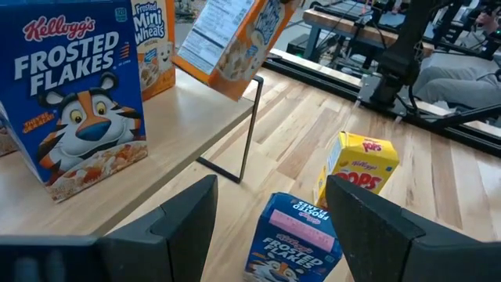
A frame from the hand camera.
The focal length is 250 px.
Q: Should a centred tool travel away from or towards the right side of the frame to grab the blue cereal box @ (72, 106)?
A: Away from.
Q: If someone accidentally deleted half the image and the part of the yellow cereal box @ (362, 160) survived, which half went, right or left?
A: Left.
